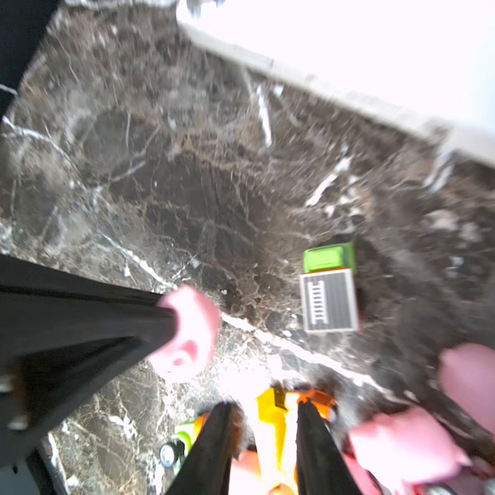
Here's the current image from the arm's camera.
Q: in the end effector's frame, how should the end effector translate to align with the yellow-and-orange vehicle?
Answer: Pointing the fingers straight at the yellow-and-orange vehicle calls for a shift of 0.3 inches right and 2.5 inches down.
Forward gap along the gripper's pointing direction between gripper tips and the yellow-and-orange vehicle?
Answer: The approach depth from the fingertips to the yellow-and-orange vehicle is about 1.5 inches.
